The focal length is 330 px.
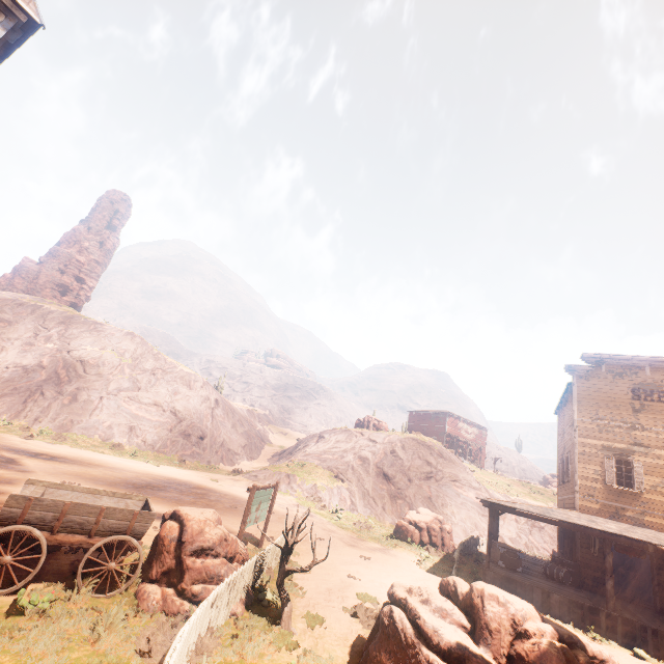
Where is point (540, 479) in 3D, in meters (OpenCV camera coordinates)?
(42.02, 29.86, 67.06)

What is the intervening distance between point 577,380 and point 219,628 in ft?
69.4

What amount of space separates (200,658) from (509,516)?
33804 millimetres

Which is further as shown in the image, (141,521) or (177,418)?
(177,418)

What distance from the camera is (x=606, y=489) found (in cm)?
1686

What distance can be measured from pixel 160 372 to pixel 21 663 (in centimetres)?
3805

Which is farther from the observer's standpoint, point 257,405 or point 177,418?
point 257,405

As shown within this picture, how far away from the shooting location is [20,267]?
2181 inches

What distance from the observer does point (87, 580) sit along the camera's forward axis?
713cm

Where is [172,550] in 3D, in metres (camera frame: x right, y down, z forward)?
(-3.55, 4.86, 7.39)

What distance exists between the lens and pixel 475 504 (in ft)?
99.1

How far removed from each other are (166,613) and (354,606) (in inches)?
213

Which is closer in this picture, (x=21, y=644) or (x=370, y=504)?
(x=21, y=644)

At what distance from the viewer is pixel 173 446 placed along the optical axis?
3291cm

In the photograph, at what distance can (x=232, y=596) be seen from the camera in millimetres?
7293

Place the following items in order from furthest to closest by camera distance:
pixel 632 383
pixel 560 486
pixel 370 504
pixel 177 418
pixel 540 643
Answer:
pixel 177 418 > pixel 370 504 > pixel 560 486 > pixel 632 383 > pixel 540 643

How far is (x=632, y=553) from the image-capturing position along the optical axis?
14180mm

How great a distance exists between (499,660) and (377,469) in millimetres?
27231

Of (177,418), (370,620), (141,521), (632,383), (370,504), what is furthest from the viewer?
(177,418)

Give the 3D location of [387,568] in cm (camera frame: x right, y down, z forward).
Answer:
(242, 1027, 1445)

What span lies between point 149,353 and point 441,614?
145ft

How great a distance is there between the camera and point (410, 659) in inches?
225

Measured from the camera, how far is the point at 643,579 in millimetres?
20266
